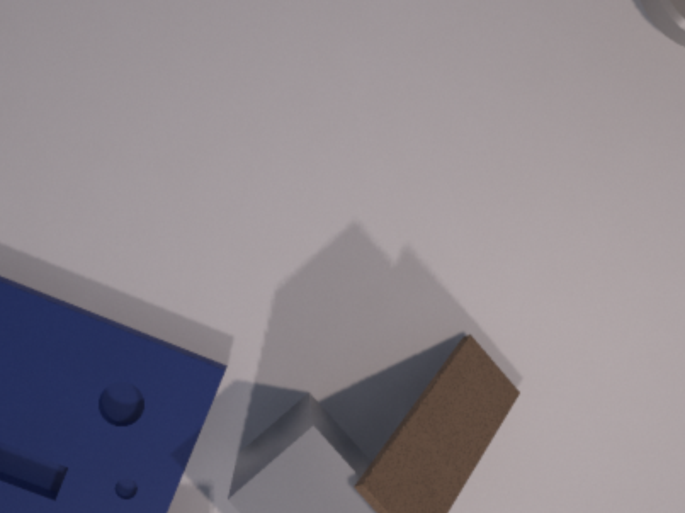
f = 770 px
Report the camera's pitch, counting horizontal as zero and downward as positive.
About 85°.
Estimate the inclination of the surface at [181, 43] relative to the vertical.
About 90°.
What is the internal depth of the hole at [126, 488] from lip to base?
About 0.4 centimetres.
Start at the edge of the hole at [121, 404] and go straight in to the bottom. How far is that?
About 0.8 centimetres.
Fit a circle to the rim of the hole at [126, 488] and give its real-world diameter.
About 1.2 centimetres.
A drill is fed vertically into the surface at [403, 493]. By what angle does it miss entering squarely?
About 40°.
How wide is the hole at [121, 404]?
About 2.4 centimetres.
